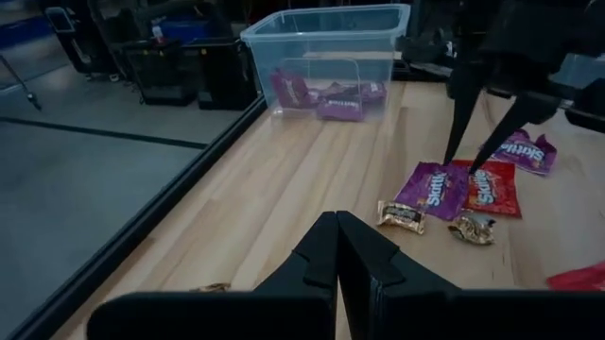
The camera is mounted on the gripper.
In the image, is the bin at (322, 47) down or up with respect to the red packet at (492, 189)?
Up.
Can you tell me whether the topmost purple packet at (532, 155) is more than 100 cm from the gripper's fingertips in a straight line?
No.
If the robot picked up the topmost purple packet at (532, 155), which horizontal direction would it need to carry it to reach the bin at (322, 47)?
Left.
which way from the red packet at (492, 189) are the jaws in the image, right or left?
Left.
